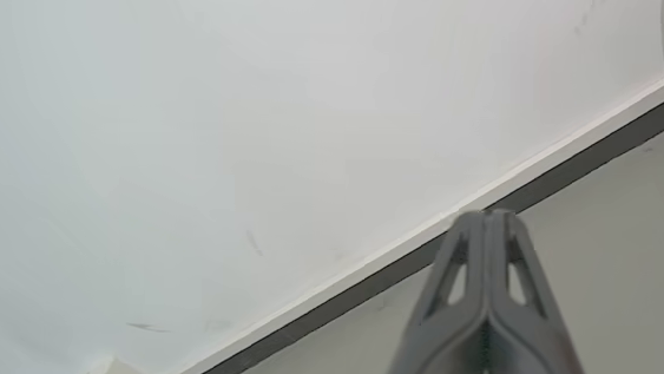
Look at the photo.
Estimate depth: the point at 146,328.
1038 millimetres.
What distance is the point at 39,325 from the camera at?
1056 millimetres.
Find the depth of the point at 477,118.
735 millimetres.
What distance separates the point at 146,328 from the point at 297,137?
458 millimetres.
